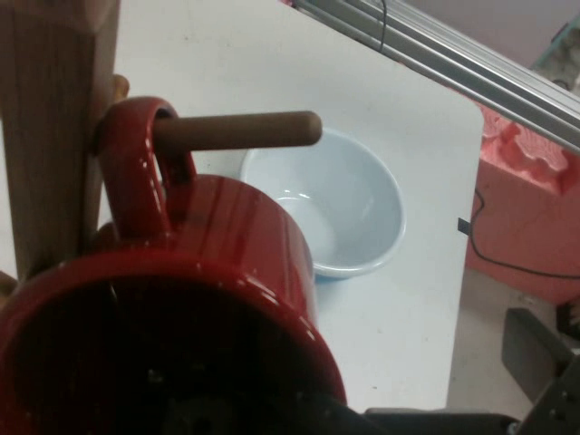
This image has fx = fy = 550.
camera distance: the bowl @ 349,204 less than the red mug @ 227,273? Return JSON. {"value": false}
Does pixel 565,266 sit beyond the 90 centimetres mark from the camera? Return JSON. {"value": true}
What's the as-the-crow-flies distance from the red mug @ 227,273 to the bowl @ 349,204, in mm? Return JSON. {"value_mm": 370}
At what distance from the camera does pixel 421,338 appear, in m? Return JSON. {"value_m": 0.482}
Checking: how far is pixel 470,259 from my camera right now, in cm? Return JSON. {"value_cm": 128.8}
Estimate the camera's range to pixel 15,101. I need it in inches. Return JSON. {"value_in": 5.4}
